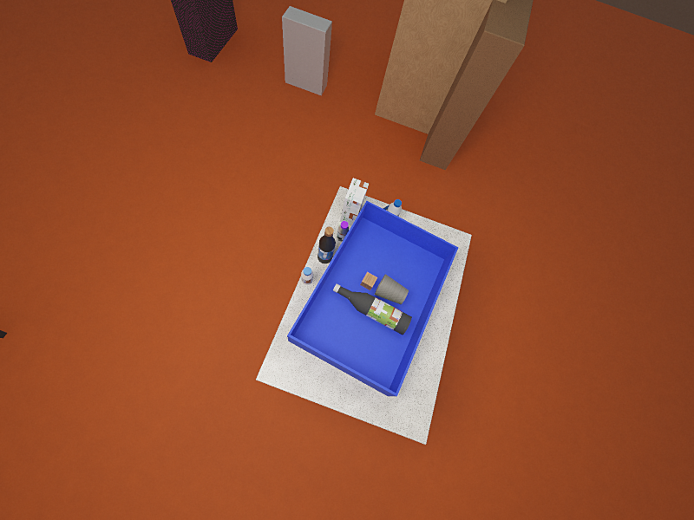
Input: Could you check which is nearer to the camera, the point at (415, 78) or the bottle located at (376, 309)? Reply in plain English.
Output: the bottle located at (376, 309)
Input: How far would I have to move to get from the bottle located at (376, 309) to the block located at (369, 281) in a straight line? Answer in m. Reply in plain English.
Output: Somewhere around 0.12 m.
Input: Using depth, how far is the box located at (353, 201) from the point at (424, 206)? Answer in m. Reply in plain English.
Output: approx 1.38 m
Input: How distant is the point at (412, 324) from the point at (428, 274)? Answer in m. Reply in plain English.
Output: Best guess: 0.22 m.
Input: Straight-line distance, the point at (415, 78) to the point at (605, 373)? Answer in m. Reply in plain English.
Output: About 2.35 m, straight-line.
Input: The point at (419, 263) from the point at (259, 315), distance? Answer in m. Reply in plain English.
Output: approx 1.11 m
Input: Give the depth of the box located at (353, 201) relative to the camera. Answer in m. Reply in plain English.
Output: Roughly 1.24 m.
